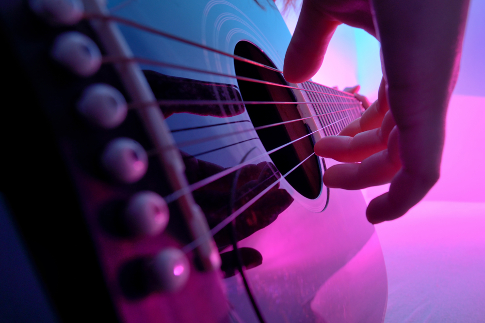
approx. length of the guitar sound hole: 0.09 m
